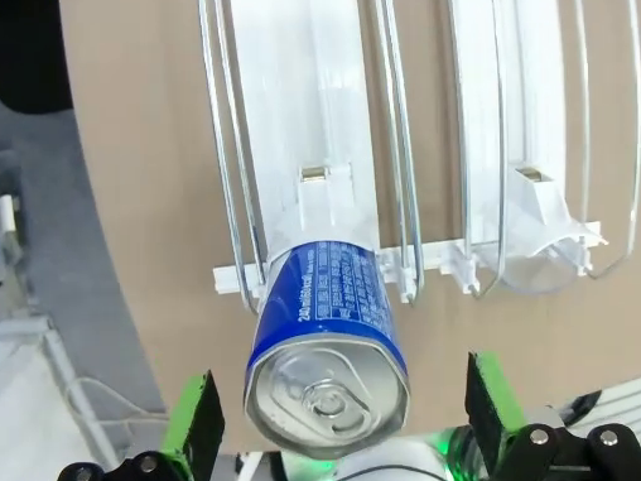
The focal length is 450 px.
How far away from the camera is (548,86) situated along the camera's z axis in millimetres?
227

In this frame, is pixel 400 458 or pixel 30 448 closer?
pixel 400 458

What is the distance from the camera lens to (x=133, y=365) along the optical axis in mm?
1377

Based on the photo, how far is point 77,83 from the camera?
0.230 meters

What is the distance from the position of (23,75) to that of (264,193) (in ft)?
2.418

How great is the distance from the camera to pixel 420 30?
0.726 feet

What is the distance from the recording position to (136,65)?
227 millimetres

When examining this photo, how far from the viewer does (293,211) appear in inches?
9.85

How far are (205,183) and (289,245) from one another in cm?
6.0

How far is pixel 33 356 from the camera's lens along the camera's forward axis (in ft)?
4.157

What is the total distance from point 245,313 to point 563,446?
0.717 ft

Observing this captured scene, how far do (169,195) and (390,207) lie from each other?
0.127 meters

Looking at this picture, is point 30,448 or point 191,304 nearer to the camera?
point 191,304

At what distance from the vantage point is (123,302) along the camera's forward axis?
1.297 metres

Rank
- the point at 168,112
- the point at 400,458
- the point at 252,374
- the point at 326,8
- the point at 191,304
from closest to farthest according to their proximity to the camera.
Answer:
the point at 252,374 < the point at 326,8 < the point at 168,112 < the point at 191,304 < the point at 400,458

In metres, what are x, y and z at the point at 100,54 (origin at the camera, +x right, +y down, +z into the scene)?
(-0.125, -0.105, 0.224)

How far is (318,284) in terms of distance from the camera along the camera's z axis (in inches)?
5.98

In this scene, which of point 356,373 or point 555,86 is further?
point 555,86

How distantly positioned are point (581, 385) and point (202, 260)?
300mm

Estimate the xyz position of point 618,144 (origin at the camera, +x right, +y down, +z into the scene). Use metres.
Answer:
(0.190, -0.062, 0.244)

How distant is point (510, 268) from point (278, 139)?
0.532 ft

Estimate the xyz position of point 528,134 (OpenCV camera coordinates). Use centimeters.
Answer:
(11.8, -6.1, 23.6)

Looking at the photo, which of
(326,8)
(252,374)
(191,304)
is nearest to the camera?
(252,374)
